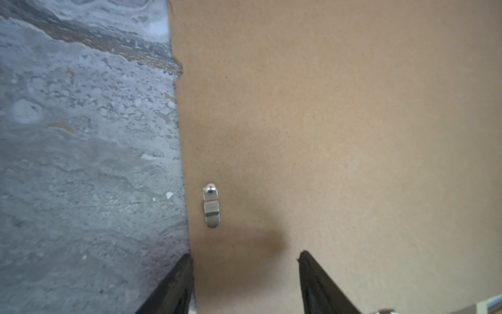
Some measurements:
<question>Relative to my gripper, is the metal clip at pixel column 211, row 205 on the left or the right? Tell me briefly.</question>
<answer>Left, I think.</answer>
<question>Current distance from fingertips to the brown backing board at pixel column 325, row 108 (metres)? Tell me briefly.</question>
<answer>Approximately 0.096 m.</answer>
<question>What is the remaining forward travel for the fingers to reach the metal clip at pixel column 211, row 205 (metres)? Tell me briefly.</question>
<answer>0.019 m forward.</answer>
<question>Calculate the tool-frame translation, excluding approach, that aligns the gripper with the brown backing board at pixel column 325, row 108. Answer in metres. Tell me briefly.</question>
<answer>Go 0.050 m right and 0.066 m up.</answer>
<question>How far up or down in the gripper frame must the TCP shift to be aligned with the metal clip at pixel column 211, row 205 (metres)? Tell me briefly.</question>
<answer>0.021 m up.</answer>
